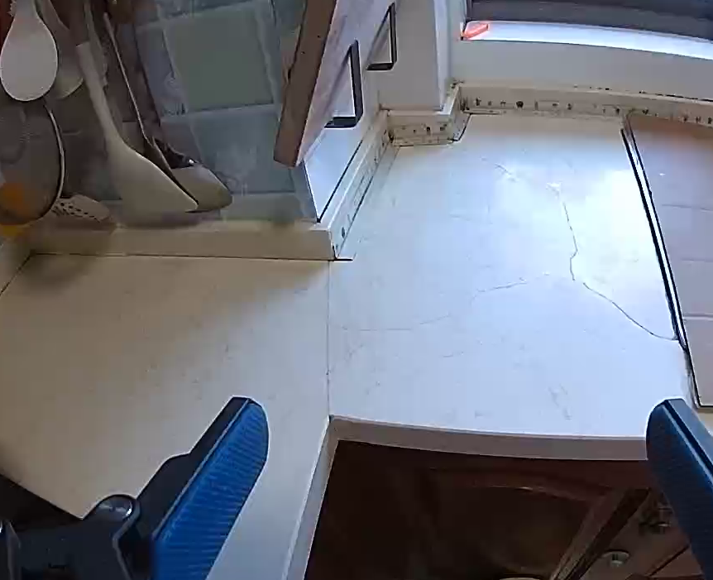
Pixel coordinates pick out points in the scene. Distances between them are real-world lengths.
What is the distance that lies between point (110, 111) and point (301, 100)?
0.219m

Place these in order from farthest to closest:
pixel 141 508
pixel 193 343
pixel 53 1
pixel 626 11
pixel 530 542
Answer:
pixel 626 11 → pixel 530 542 → pixel 193 343 → pixel 53 1 → pixel 141 508

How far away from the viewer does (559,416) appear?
1.215ft

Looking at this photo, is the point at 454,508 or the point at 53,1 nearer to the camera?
the point at 53,1

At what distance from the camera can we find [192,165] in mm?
502

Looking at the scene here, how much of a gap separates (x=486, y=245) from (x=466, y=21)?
1.526ft

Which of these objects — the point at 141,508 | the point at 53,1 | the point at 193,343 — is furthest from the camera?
the point at 193,343

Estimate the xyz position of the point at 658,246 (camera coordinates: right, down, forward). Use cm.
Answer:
(31.7, -4.5, 47.3)

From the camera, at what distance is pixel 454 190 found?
60.1 cm

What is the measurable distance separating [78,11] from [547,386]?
0.530 metres

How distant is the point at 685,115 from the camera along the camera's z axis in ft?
2.123

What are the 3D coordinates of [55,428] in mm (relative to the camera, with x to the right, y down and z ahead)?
(-314, 140, 447)

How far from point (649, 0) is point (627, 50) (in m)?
0.171

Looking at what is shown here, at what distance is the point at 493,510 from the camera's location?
20.39 inches

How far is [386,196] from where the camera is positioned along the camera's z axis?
2.018 ft

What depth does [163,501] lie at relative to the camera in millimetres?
85

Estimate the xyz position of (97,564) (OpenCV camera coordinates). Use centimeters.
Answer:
(-4.5, 4.5, 6.8)

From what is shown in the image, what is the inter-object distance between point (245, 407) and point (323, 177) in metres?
0.446

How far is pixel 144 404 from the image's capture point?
45.3 centimetres

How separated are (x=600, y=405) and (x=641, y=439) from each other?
4.4 centimetres

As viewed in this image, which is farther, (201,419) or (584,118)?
(584,118)

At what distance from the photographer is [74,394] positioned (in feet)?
1.560

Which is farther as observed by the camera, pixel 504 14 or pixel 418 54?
pixel 504 14
